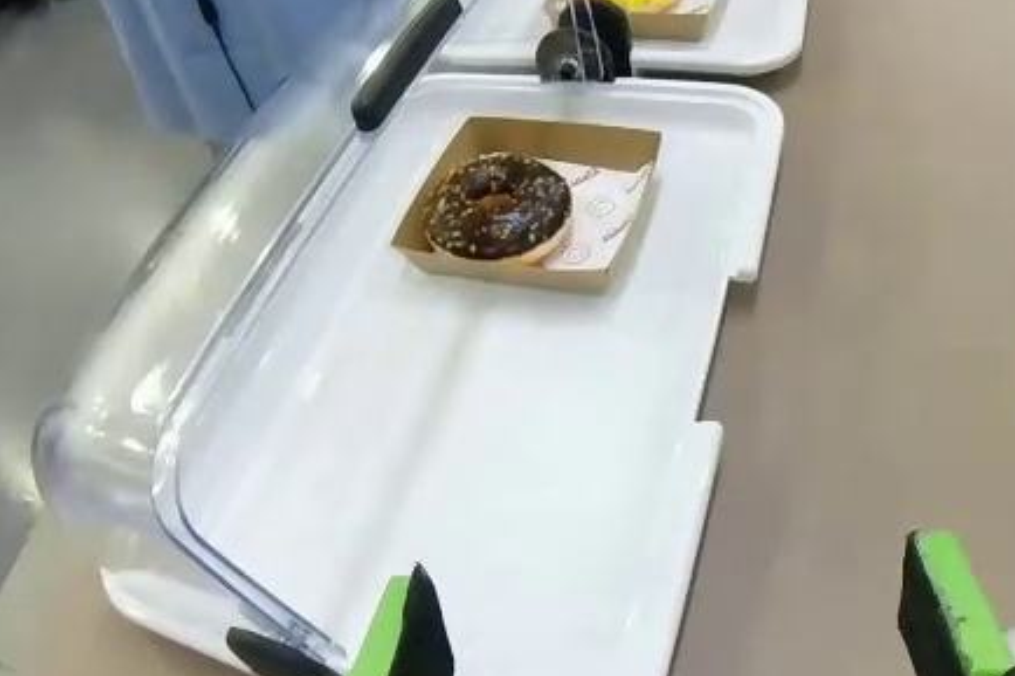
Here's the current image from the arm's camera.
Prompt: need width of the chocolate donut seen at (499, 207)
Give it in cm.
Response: The width of the chocolate donut seen at (499, 207) is 9.0cm.

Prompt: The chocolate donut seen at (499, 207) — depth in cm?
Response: As far as I can tell, the chocolate donut seen at (499, 207) is 51.6cm from the camera.

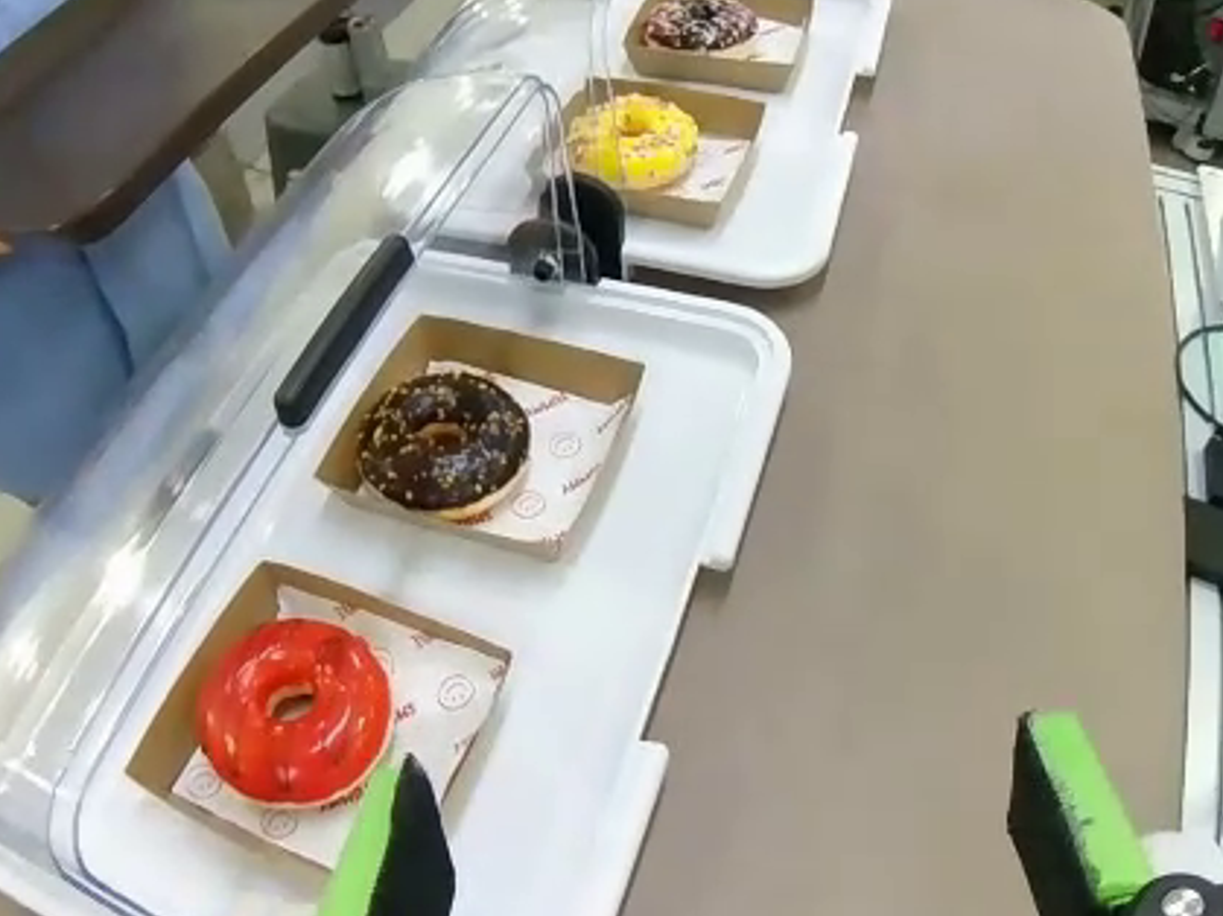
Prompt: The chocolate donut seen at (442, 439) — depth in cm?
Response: As far as I can tell, the chocolate donut seen at (442, 439) is 54.8cm from the camera.

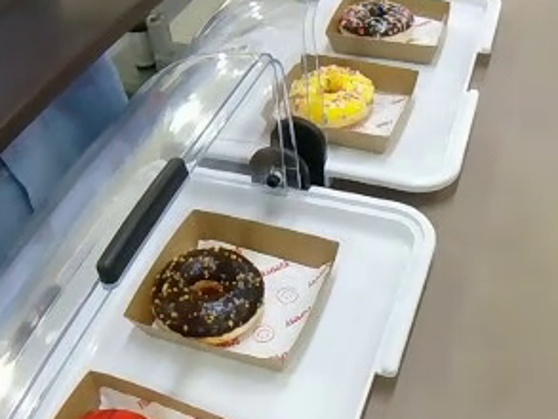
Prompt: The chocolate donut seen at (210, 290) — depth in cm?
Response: As far as I can tell, the chocolate donut seen at (210, 290) is 54.7cm from the camera.

